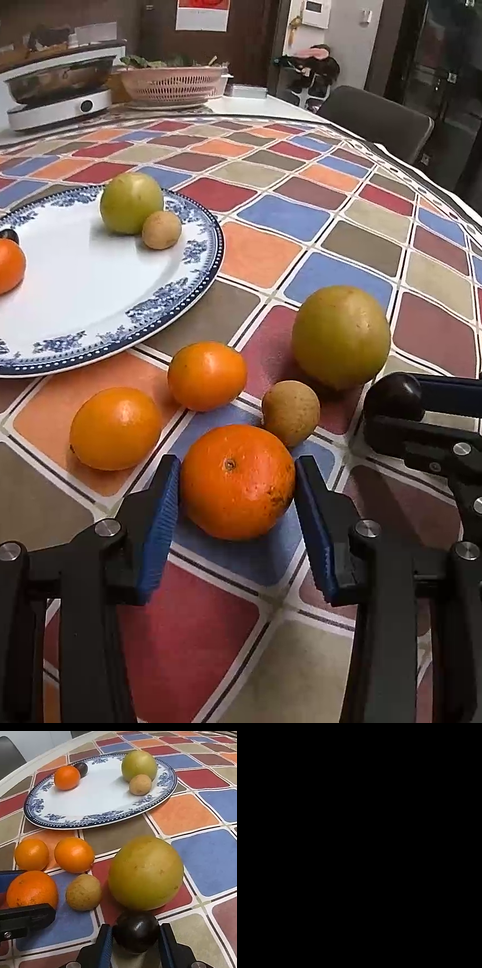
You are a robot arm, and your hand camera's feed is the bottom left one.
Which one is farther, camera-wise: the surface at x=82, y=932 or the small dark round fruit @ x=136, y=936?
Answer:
Probably the surface at x=82, y=932.
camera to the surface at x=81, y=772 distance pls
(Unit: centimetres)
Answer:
Around 30.5 cm.
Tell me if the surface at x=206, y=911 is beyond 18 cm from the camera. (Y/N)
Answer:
N
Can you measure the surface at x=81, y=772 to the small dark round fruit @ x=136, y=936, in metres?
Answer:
Looks like 0.278 m.
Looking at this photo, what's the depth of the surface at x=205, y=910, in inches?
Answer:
About 5.2 in.
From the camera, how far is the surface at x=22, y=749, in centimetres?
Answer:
90.9 cm.
